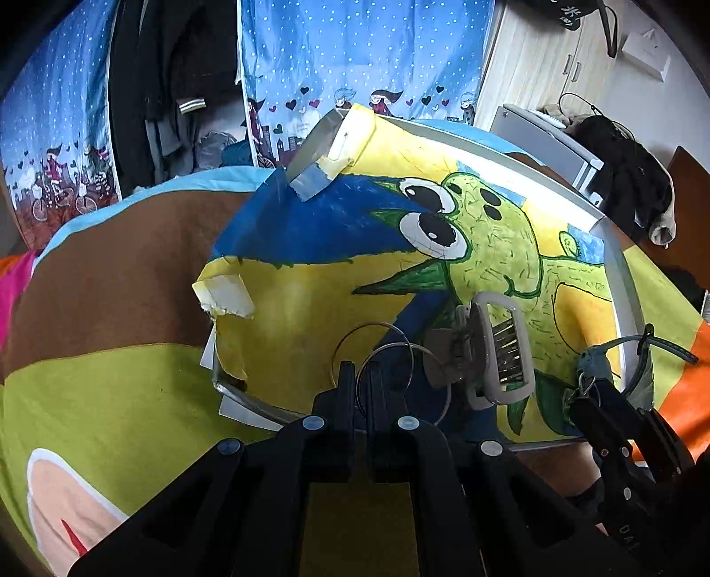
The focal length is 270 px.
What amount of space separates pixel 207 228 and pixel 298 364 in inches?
5.03

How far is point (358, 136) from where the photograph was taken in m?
0.208

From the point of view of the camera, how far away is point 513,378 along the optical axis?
124mm

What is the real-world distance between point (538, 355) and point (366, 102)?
0.697 m

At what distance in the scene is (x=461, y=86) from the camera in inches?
20.87

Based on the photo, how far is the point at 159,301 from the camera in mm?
132

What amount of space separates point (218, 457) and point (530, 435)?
0.559ft

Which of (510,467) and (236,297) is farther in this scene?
(236,297)

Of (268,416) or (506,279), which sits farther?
(506,279)

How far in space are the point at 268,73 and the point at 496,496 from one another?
749 mm

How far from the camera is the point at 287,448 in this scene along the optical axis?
0.068 metres

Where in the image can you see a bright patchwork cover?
(111,382)

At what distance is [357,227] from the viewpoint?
7.34 inches

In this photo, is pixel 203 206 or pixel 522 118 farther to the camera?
pixel 522 118

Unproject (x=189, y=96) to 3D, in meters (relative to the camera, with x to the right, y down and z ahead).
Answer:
(-0.476, -0.578, 0.499)

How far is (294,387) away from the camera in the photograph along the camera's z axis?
0.129 meters

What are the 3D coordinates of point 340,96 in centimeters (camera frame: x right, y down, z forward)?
(-4.3, -53.1, 56.7)

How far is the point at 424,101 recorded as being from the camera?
555mm
